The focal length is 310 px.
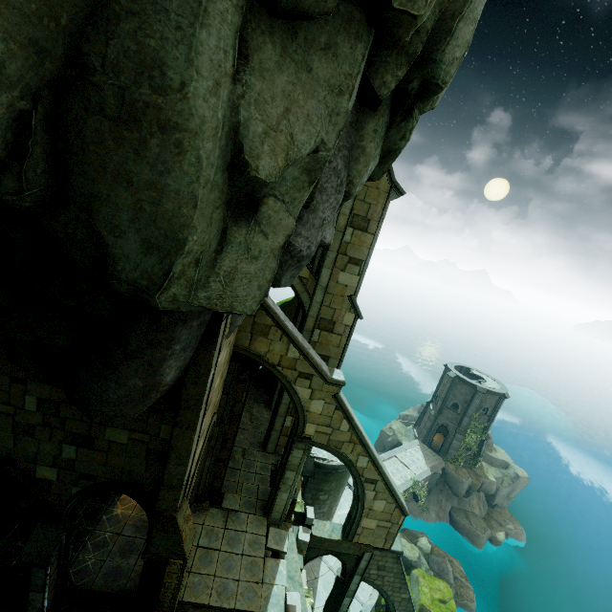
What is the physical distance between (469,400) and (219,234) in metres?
37.9

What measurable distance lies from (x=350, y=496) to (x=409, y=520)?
446 inches

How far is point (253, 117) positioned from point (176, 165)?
1.32 m

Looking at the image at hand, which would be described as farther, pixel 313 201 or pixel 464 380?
pixel 464 380

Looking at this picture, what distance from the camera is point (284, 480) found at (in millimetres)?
13125

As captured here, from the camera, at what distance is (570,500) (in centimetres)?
5616

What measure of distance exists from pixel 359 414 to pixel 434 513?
19.9 meters

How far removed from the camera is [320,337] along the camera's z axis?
52.7ft

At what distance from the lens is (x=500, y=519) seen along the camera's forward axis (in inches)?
1373

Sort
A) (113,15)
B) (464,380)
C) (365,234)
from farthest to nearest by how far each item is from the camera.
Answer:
1. (464,380)
2. (365,234)
3. (113,15)

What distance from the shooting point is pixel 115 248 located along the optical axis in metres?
4.56

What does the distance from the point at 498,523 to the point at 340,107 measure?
45576 mm

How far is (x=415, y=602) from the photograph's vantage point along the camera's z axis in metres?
22.5

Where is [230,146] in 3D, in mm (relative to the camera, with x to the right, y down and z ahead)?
(-1067, -2262, 4348)

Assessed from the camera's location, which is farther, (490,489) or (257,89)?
(490,489)

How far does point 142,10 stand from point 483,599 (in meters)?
45.3

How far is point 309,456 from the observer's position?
18188 millimetres

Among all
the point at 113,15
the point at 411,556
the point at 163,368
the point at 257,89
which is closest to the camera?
the point at 113,15

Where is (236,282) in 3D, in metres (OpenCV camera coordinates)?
(-1.26, -0.42, 5.55)

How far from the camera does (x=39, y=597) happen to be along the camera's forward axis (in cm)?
859

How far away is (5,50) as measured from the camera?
269 centimetres

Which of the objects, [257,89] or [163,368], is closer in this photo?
[257,89]

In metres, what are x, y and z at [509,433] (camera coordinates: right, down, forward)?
(51.22, 32.18, 77.12)
